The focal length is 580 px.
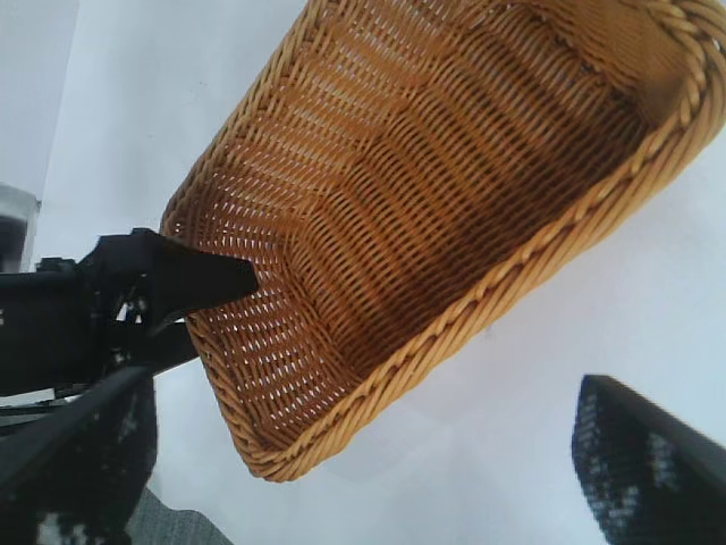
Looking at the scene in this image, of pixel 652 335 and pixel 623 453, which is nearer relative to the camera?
pixel 623 453

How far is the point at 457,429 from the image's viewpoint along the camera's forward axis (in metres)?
0.314

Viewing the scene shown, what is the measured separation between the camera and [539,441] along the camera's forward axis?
27.9 centimetres

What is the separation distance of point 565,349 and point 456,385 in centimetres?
6.3

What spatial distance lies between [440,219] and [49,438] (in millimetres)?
258

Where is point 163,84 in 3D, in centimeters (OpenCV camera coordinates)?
(-17.8, -15.3, 51.3)

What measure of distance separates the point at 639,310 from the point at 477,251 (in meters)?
0.083

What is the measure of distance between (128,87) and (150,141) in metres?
0.069

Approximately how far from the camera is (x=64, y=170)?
2.023 ft

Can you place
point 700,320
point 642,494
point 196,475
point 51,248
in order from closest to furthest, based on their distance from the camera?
1. point 642,494
2. point 700,320
3. point 196,475
4. point 51,248

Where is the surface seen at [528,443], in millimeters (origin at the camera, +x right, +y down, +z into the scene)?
(78, 89, 283)

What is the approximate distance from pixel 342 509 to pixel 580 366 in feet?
0.577

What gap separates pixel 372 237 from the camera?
0.354 meters

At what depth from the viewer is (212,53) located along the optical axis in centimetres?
47.3

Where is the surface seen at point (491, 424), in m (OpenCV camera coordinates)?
(0.064, 0.085, 0.302)

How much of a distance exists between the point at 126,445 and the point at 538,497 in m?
0.226

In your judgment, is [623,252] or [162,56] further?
[162,56]

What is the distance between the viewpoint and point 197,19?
488 millimetres

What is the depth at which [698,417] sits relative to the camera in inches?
9.64

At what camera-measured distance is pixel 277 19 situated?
0.427 m

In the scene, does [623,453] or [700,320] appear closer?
[623,453]

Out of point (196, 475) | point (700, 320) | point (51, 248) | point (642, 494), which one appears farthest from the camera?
point (51, 248)

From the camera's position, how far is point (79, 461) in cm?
9.1
